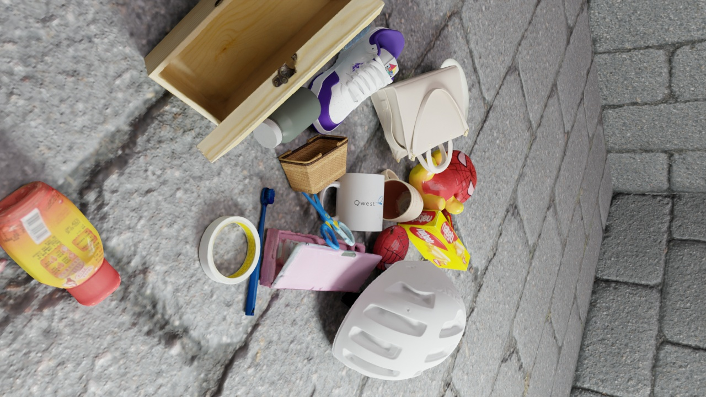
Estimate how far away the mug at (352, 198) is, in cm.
88.0
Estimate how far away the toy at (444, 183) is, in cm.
114.1
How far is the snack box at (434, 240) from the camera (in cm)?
112.0
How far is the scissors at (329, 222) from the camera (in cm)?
82.1
